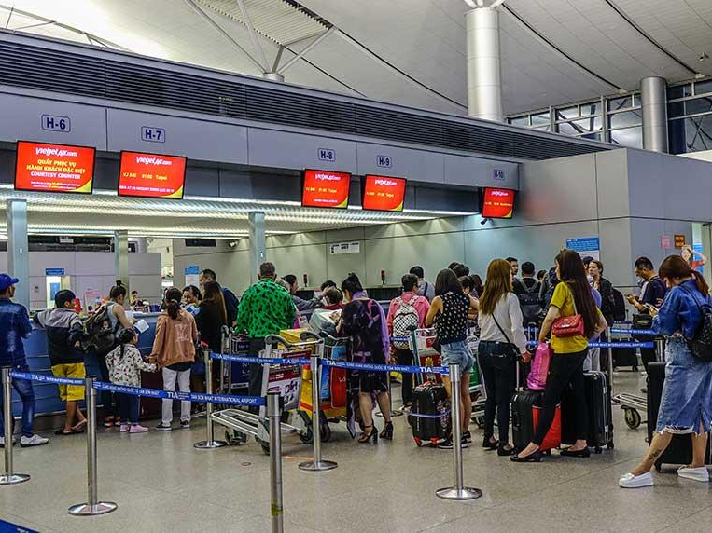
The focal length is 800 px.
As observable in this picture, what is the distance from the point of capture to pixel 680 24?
22016 mm

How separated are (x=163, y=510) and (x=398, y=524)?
1.60m

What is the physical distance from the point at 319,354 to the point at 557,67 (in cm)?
2097

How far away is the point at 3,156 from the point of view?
9.45 m

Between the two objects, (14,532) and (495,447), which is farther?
(495,447)

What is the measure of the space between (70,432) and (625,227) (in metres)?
9.43

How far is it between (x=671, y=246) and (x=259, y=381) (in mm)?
9925

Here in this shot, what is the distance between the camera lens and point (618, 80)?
26.4m

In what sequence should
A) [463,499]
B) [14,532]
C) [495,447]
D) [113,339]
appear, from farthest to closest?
[113,339] > [495,447] > [463,499] > [14,532]

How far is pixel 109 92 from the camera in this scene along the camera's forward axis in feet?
32.5

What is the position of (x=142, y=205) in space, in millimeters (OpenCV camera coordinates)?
(-3294, -942, 12324)

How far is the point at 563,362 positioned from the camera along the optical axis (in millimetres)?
5923

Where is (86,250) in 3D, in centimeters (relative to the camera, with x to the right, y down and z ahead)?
(-819, -50, 2427)

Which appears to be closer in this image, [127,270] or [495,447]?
[495,447]

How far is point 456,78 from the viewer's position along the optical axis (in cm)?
2712

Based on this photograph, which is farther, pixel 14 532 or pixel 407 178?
pixel 407 178

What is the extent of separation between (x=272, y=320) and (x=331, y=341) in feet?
2.71

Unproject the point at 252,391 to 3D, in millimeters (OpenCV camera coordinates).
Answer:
(-931, 1128, 7192)

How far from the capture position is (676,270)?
5.33 metres

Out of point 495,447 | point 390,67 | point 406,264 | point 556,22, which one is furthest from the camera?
point 390,67

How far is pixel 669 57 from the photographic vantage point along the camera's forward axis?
24190 mm

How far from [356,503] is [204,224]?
465 inches

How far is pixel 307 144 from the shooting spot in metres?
12.2
